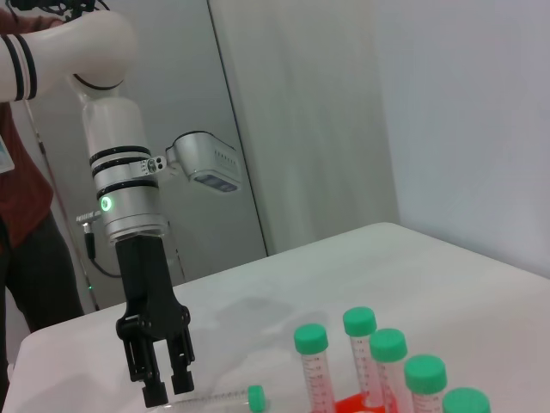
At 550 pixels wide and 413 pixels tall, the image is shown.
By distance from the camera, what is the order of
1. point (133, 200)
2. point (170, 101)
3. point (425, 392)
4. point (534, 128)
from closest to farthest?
point (425, 392) → point (133, 200) → point (534, 128) → point (170, 101)

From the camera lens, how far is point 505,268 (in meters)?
0.648

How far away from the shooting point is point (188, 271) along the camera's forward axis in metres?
1.831

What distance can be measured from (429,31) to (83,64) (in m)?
0.437

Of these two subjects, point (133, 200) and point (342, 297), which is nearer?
point (133, 200)

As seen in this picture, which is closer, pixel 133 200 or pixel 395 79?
pixel 133 200

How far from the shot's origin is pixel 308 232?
1575mm

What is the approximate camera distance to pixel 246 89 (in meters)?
1.635

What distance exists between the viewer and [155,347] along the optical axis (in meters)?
0.618

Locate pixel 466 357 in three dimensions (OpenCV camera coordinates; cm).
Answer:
(17.2, 13.9, 48.8)

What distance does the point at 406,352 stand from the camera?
29.5cm

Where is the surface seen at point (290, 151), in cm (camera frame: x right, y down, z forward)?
(2.9, -16.2, 150.2)

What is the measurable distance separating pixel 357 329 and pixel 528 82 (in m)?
0.381

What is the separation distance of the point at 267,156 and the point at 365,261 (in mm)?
942

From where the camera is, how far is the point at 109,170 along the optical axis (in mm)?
465

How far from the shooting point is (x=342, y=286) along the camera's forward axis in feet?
2.251

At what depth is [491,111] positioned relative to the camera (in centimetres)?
61.6

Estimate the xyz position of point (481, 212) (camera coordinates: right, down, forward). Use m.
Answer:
(0.261, 0.005, 0.680)

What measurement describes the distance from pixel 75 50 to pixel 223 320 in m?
0.358

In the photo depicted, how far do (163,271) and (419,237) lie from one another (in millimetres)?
463

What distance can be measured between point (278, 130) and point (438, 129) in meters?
0.852

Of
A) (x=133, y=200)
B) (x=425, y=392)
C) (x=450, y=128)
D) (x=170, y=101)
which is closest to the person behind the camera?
(x=425, y=392)

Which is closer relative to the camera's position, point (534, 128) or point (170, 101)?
point (534, 128)
